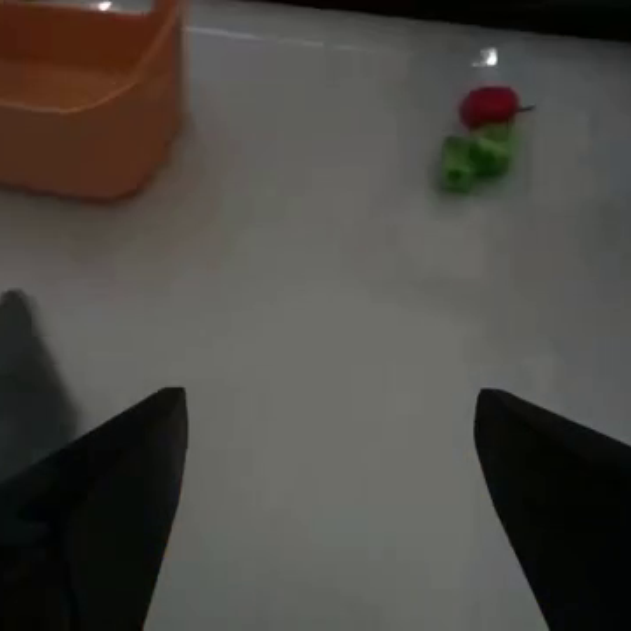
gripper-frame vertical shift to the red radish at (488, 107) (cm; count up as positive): +6.1
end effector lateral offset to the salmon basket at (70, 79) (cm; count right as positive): -17.3
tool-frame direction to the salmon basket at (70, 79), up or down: up
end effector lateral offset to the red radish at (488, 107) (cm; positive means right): +12.2
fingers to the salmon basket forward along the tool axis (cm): 36.0
